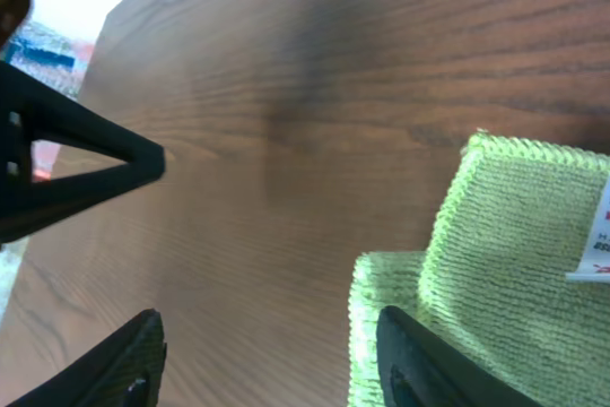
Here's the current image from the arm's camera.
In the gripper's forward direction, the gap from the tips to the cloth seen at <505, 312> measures 1.7 centimeters.
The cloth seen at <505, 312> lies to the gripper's right.
